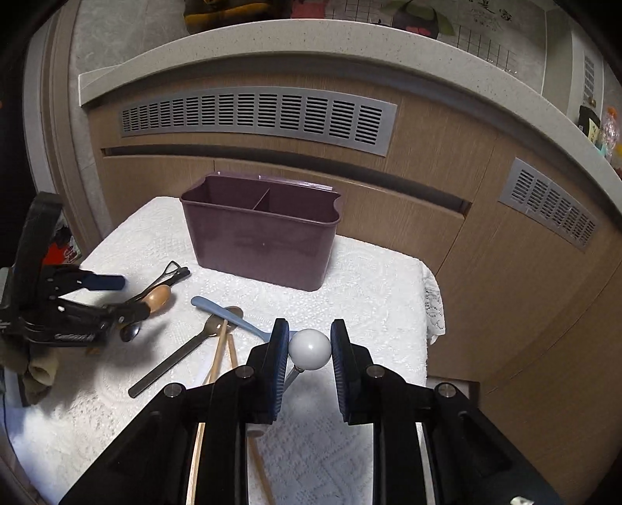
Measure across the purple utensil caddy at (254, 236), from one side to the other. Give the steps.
Actual span: about 13.2 cm
Edges: (247, 278), (266, 177)
Span in the image = sqrt((266 - 247)^2 + (278 - 177)^2) = 103 px
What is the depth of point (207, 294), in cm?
27.7
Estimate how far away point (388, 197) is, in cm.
34.0
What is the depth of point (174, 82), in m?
0.287
